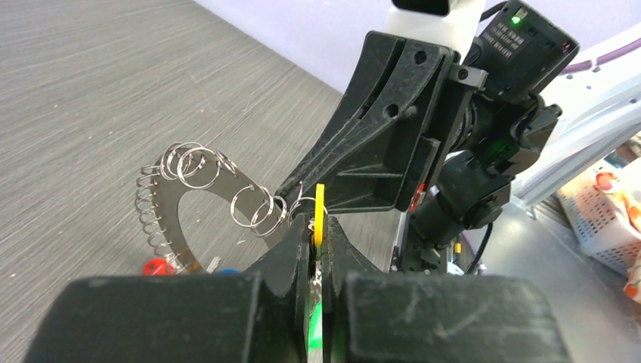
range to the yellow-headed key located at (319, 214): 12.6 centimetres
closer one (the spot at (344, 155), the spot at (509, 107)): the spot at (344, 155)
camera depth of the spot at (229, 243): 34.5 centimetres
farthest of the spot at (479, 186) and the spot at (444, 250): the spot at (444, 250)
